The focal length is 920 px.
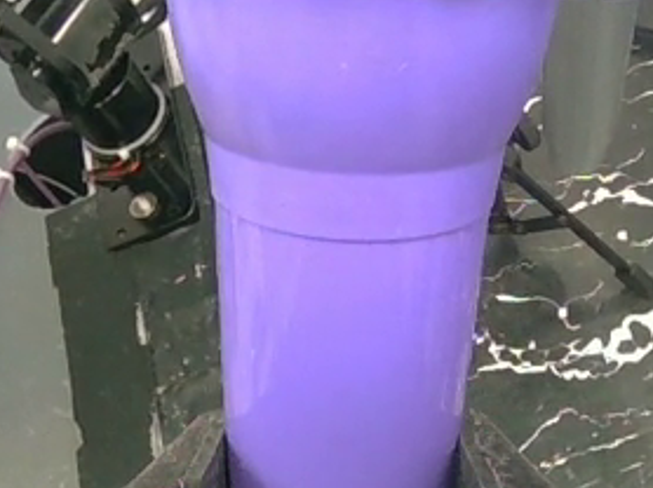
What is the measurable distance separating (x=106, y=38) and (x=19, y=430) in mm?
252

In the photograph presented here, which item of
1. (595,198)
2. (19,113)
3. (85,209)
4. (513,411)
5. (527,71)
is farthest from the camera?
(19,113)

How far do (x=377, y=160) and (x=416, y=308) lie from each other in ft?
0.07

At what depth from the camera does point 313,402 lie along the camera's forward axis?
0.363ft

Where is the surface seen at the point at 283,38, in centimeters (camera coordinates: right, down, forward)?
(-0.4, -1.9, 8.9)

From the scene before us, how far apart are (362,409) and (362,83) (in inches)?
1.61

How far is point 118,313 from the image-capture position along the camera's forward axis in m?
0.61

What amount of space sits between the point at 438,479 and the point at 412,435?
12mm

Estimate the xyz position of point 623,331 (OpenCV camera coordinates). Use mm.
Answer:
(161, 48, 493)

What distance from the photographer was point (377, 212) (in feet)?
0.33

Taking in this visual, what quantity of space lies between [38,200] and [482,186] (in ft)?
2.04

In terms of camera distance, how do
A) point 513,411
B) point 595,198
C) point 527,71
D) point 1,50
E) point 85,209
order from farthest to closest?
point 85,209 → point 1,50 → point 595,198 → point 513,411 → point 527,71

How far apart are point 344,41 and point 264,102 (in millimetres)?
11

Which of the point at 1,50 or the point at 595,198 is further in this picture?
the point at 1,50

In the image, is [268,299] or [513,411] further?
[513,411]

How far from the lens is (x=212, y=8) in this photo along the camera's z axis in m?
0.09

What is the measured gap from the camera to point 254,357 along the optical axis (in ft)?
0.37

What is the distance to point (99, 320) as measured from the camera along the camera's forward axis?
610mm

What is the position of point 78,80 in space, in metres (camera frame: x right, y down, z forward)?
(-0.150, -0.099, 0.573)

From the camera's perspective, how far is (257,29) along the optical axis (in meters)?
0.09

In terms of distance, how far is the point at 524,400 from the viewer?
0.49m

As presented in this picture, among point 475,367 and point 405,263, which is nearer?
point 405,263

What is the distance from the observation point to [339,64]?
0.09 meters
